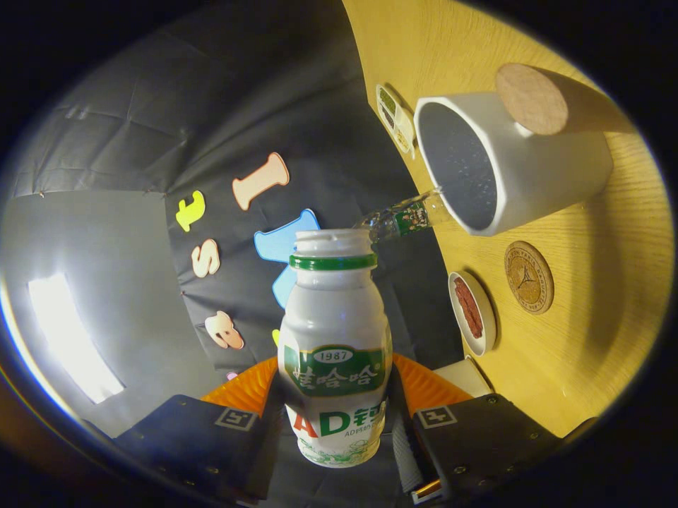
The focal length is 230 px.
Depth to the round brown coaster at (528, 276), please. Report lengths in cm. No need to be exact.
16cm
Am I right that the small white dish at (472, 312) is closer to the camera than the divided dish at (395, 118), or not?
yes
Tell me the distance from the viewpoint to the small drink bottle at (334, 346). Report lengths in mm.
86mm
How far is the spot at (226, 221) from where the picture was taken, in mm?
967mm
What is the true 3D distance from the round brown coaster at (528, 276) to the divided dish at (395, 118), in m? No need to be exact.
0.39m
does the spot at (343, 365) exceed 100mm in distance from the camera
no
